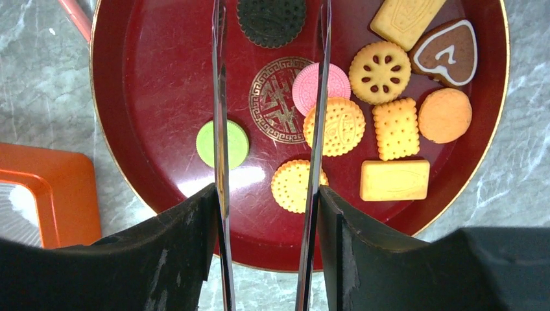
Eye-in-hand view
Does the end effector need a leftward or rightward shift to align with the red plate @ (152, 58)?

left

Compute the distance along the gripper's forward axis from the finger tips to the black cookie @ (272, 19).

12.5 cm

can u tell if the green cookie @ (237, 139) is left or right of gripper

left

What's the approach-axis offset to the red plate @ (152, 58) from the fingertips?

11.9 cm

